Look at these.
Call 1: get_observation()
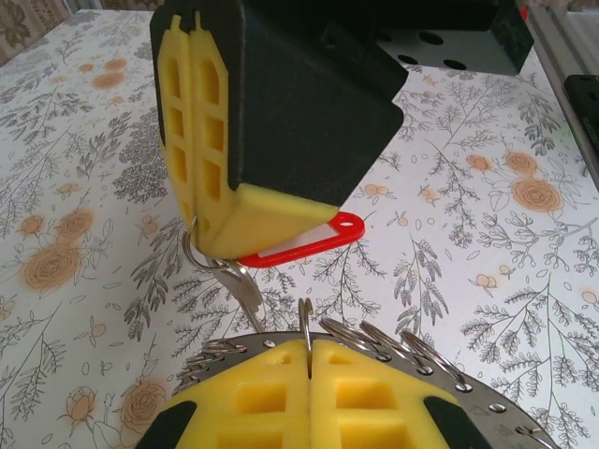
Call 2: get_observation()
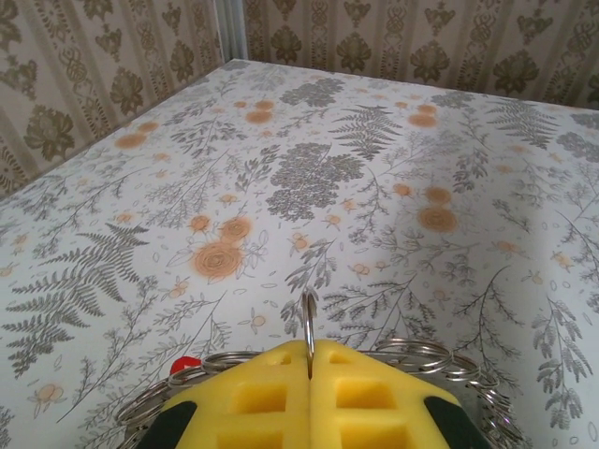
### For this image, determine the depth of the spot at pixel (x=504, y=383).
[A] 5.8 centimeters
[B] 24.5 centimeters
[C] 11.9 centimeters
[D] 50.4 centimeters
[B] 24.5 centimeters

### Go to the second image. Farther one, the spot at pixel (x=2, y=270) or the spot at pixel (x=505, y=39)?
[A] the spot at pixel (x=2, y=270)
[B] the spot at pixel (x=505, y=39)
[B] the spot at pixel (x=505, y=39)

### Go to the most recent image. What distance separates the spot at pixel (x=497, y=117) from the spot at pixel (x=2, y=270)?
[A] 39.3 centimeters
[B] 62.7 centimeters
[B] 62.7 centimeters

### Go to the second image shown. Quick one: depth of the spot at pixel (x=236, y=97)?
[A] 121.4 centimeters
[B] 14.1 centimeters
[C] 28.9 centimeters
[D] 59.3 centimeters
[D] 59.3 centimeters

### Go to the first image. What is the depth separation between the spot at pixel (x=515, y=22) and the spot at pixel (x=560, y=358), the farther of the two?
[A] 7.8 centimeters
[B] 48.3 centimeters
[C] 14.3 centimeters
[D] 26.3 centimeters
[C] 14.3 centimeters

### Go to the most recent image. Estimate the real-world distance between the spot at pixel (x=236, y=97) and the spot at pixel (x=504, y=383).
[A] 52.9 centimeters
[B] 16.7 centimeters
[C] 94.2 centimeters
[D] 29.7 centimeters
[A] 52.9 centimeters

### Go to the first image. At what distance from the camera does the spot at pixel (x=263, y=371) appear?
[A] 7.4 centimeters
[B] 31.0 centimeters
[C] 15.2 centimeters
[A] 7.4 centimeters

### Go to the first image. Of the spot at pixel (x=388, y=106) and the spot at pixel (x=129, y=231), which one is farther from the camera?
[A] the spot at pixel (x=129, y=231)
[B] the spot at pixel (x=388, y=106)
[A] the spot at pixel (x=129, y=231)

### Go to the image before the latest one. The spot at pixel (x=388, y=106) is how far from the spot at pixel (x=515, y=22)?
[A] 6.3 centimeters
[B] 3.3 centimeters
[B] 3.3 centimeters

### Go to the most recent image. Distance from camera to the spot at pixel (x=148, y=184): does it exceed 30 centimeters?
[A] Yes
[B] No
[A] Yes

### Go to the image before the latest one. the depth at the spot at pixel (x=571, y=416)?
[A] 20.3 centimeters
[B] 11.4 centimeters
[A] 20.3 centimeters

